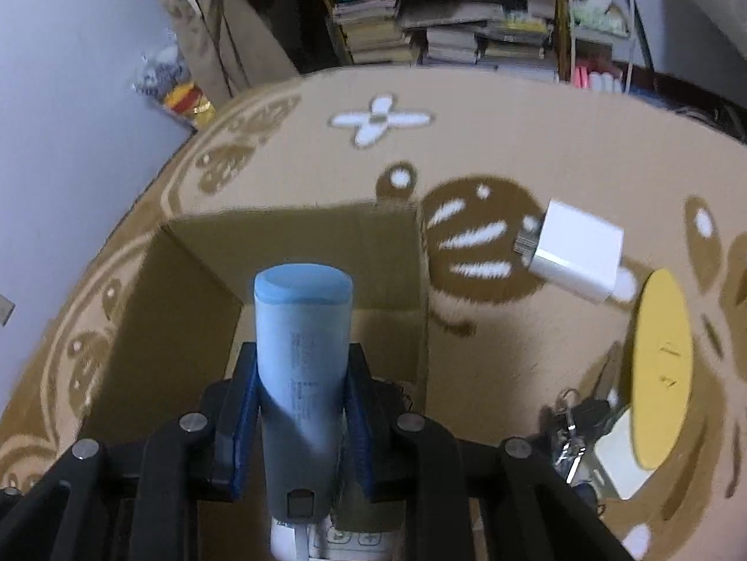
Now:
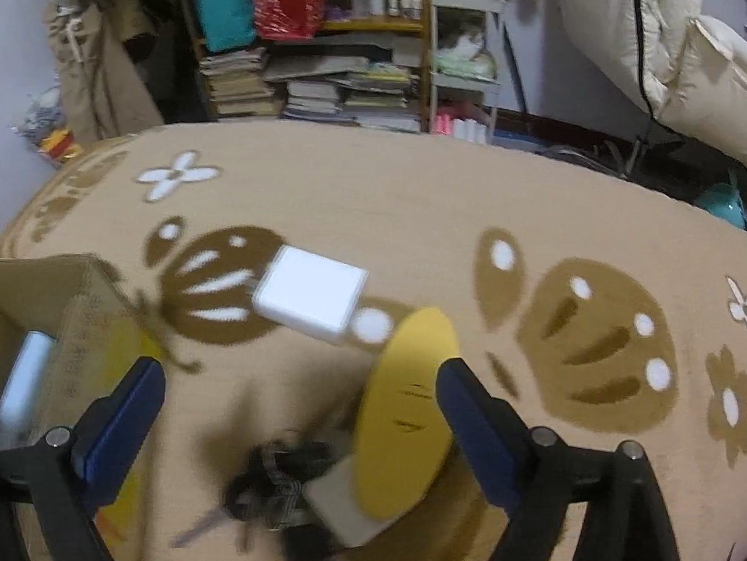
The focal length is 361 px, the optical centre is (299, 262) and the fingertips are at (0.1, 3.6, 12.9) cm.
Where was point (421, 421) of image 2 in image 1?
[675, 376]
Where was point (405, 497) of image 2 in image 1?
[664, 448]
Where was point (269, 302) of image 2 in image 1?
[547, 257]
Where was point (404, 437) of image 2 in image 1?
[666, 392]
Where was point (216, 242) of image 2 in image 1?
[459, 192]
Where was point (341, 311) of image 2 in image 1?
[612, 268]
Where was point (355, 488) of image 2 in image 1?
[632, 442]
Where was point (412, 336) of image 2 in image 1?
[657, 296]
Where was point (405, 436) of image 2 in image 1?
[666, 390]
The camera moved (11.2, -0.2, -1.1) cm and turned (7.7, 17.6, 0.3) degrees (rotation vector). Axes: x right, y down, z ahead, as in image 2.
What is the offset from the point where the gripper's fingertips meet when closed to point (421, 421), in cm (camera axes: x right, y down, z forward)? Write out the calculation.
Match in image 1: (675, 376)
Lens distortion: too large to triangulate
Depth by eye ≈ 17.7 cm
Right of the camera ≈ 6.8 cm
Down from the camera ≈ 8.8 cm
Offset = (right, down, depth) - fingertips = (6.8, 8.8, 17.7) - (0.1, 3.6, 12.9) = (6.7, 5.2, 4.8) cm
Between the fingers? no
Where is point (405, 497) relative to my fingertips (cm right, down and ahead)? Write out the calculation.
Match in image 1: (664, 448)
Lens distortion: too large to triangulate
Depth by eye ≈ 15.0 cm
Right of the camera ≈ 5.4 cm
Down from the camera ≈ 12.0 cm
Offset = (right, down, depth) - fingertips = (5.4, 12.0, 15.0) - (0.1, 3.6, 12.9) = (5.3, 8.4, 2.1) cm
Between the fingers? no
